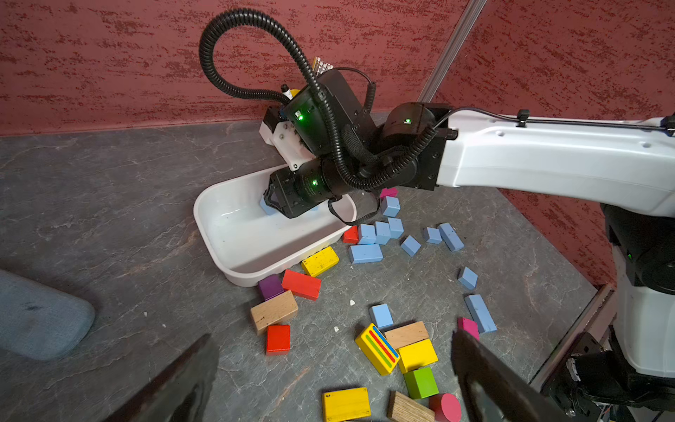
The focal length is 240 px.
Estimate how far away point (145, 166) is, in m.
0.436
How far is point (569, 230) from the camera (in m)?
0.633
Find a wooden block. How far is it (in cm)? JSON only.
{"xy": [277, 309], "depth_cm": 32.8}
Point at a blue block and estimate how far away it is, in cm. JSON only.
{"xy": [481, 317], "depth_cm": 42.6}
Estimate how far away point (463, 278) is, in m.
0.469
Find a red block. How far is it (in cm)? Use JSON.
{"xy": [303, 285], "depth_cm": 37.4}
